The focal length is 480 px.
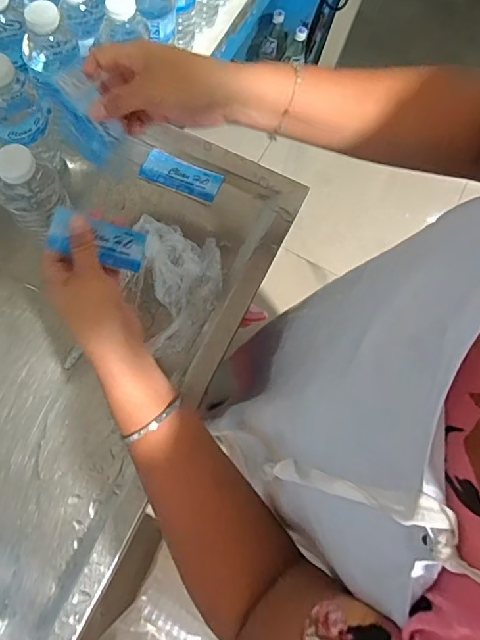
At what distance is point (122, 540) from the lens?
1.515 ft

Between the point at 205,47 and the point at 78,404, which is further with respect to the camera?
the point at 205,47

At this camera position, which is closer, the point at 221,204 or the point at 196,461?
the point at 196,461

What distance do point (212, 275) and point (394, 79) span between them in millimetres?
247

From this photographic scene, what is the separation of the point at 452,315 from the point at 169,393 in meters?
0.203

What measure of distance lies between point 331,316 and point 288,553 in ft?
0.574

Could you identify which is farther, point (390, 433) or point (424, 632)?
point (390, 433)

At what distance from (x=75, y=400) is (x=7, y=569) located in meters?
0.162

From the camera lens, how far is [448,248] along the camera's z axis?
30.3 cm

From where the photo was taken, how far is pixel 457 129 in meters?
0.399

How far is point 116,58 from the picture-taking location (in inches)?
13.60

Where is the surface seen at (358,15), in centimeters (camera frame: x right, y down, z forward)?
(43.0, -113.3, 171.4)

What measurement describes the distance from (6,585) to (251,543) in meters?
0.258

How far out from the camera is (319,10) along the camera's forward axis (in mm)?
1286

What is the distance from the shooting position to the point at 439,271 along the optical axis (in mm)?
292

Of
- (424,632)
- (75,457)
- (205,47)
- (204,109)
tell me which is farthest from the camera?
(205,47)

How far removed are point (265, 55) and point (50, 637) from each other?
1.532 meters

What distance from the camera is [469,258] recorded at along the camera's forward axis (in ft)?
0.925

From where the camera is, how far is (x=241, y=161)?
0.555 meters

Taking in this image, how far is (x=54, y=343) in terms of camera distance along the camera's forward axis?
0.493 metres

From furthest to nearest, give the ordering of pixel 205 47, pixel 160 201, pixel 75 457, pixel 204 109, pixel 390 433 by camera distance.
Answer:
pixel 205 47 > pixel 160 201 > pixel 75 457 > pixel 204 109 > pixel 390 433

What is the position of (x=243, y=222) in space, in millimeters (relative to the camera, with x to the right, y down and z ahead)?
(1, -116, 545)

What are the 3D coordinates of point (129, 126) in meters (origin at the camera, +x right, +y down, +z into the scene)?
(-0.097, -0.170, 0.387)
